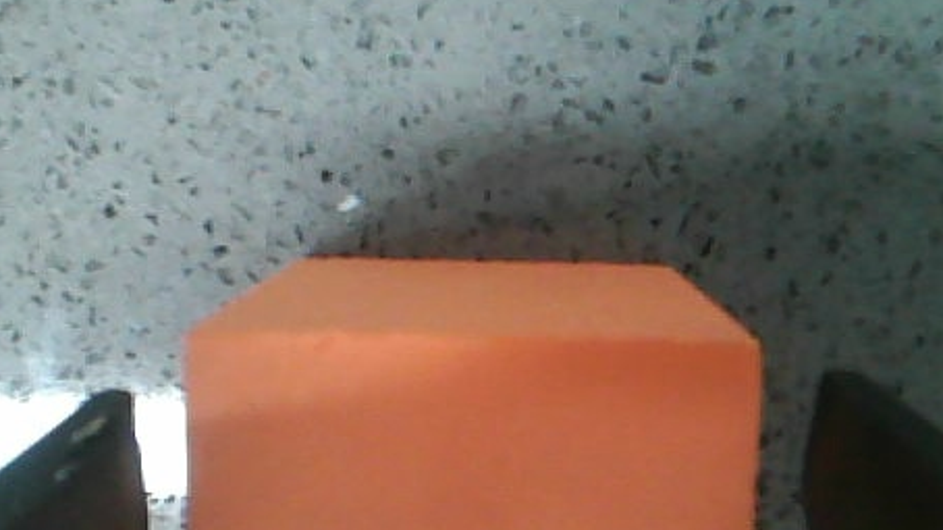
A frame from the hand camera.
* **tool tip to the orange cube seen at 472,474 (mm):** 12
